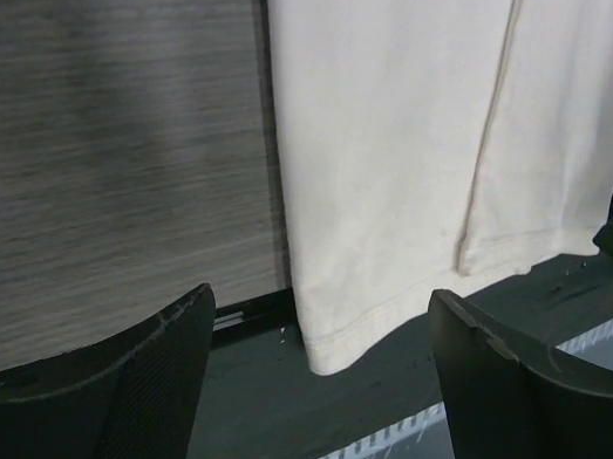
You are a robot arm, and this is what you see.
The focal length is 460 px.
I want to know how far point (83, 419) is from point (100, 204). In metres, please. A rough figure will do.
Answer:
A straight line from point (83, 419) to point (100, 204) would be 0.10 metres long.
Length of the straight line joining point (518, 336) and point (84, 128)? In metres, please. A rough figure will do.
Answer:
Taking depth into account, point (518, 336) and point (84, 128) are 0.14 metres apart.
How far back from the lens is point (155, 453)? In metres, please. A rough figure will do.
Answer:
The depth of point (155, 453) is 0.10 metres.
Looking at this photo, what's the depth of point (83, 419)? In metres, please. A rough figure will do.
Answer:
The camera is separated from point (83, 419) by 0.07 metres.
Is the gap between the camera and point (84, 128) smaller than 0.097 metres? Return a boolean.
Answer:
False
